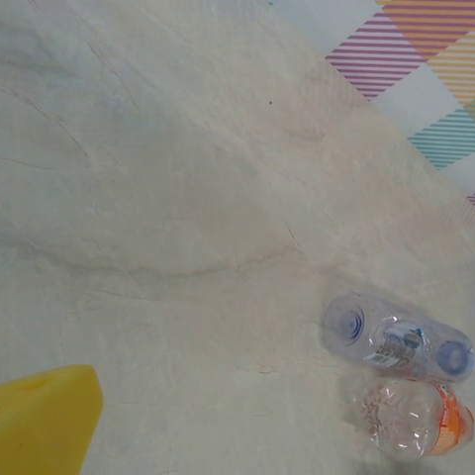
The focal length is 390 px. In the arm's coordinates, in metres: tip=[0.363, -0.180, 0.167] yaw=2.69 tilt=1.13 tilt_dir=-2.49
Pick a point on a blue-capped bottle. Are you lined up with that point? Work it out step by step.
Blue-capped bottle: pixel (370, 331)
Where the gripper would land if lowered vertically: (82, 414)
Gap right in the picture: about 0.165 m
Gap up in the picture: about 0.060 m
Picture right, in the arm's axes = (cos(yaw), sin(yaw)) = (cos(2.69), sin(2.69)) = (-0.900, 0.436)
Picture up, in the arm's axes = (-sin(yaw), cos(yaw)) = (-0.436, -0.900)
Move = gap right * picture right + gap up * picture up = 0.165 * (-0.900, 0.436) + 0.060 * (-0.436, -0.900) = (-0.175, 0.018) m
Target = tip + move = (0.363, -0.180) + (-0.175, 0.018) = (0.188, -0.162) m
Length of the move = sqrt((-0.175)^2 + 0.018^2) = 0.176 m
Lined up (within 0.02 m)? 0.176 >= 0.02, so no
